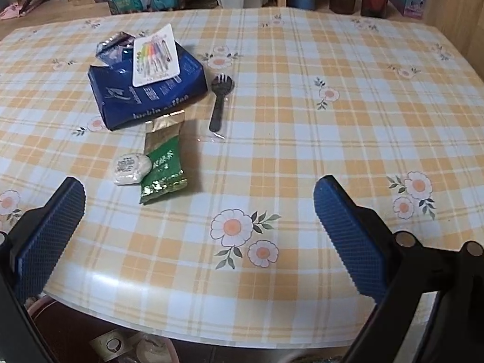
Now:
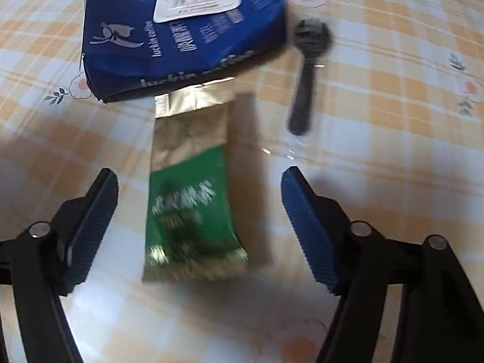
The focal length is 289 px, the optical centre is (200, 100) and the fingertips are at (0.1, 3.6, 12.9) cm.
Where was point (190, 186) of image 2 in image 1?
[163, 155]
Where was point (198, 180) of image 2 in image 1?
[166, 152]
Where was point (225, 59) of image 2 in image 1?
[174, 101]
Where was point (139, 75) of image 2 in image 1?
[132, 112]
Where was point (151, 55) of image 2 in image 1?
[136, 103]
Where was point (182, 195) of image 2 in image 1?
[160, 159]
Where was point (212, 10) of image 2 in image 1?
[165, 77]
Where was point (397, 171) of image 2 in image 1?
[271, 140]
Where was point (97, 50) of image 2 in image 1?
[109, 100]
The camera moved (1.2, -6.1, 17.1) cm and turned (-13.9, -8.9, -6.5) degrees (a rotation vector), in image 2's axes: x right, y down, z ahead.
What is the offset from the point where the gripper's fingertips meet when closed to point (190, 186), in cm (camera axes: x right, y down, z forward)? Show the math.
In image 1: (163, 155)
Lens distortion: small
With the camera's turn undone = (163, 155) rotated by (13.9, 8.9, 6.5) degrees = (207, 82)
Shift in y = 82 − 186 = -104 px
Pixels from centre = 82 − 100 = -18 px
Depth = (focal length × move down − pixels from centre × move ahead) ÷ shift = (289 × (-6.1) − (-18) × 17.1) ÷ (-104) = (-1762.9 − (-307.8)) ÷ (-104) = -1455.1 ÷ (-104) = 14.0 cm
Right of the camera ≈ -0.5 cm
Down from the camera ≈ 4.3 cm
From the fingertips = (right, down, depth) − fingertips = (-0.5, 4.3, 14.0) − (0.1, 3.6, 12.9) = (-0.6, 0.7, 1.1) cm
Between the fingers? maybe
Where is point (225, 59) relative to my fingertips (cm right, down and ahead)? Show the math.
In image 1: (174, 101)
Lens distortion: small
With the camera's turn undone = (174, 101) rotated by (13.9, 8.9, 6.5) degrees = (223, 29)
Shift in y = 29 − 59 = -30 px
Pixels from centre = 29 − 100 = -71 px
Depth = (focal length × move down − pixels from centre × move ahead) ÷ shift = (289 × (-6.1) − (-71) × 17.1) ÷ (-30) = (-1762.9 − (-1214.1)) ÷ (-30) = -548.8 ÷ (-30) = 18.3 cm
Right of the camera = (x − centre x) × depth ÷ focal length = (225 − 200) × 18.3 ÷ 289 = 1.6 cm
Down from the camera = (y − centre y) × depth ÷ focal length = (59 − 100) × 18.3 ÷ 289 = -2.6 cm
From the fingertips = (right, down, depth) − fingertips = (1.6, -2.6, 18.3) − (0.1, 3.6, 12.9) = (1.5, -6.2, 5.4) cm
Between the fingers? no
